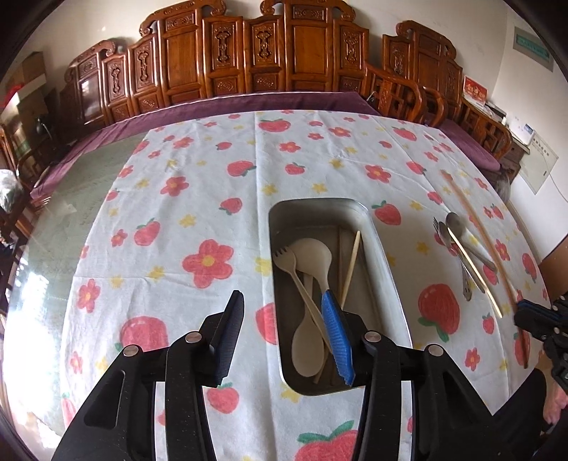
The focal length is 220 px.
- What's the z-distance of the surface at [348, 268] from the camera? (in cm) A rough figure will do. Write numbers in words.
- twenty-five centimetres
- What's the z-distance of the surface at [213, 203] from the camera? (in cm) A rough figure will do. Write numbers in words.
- thirty-three centimetres
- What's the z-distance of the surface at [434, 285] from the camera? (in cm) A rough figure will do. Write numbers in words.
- twenty-five centimetres
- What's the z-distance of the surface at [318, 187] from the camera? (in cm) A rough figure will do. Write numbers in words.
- thirty-five centimetres
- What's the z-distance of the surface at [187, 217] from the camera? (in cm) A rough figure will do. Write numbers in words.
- thirty-one centimetres
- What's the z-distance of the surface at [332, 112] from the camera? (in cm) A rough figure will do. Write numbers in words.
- fifty-six centimetres
